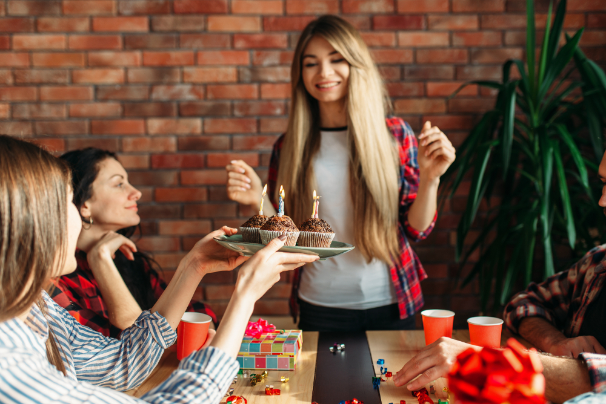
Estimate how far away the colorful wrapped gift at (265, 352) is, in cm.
114.6
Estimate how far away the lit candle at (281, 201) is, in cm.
127.0
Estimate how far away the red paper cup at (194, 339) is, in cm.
115.8
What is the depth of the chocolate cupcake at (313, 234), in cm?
130.8
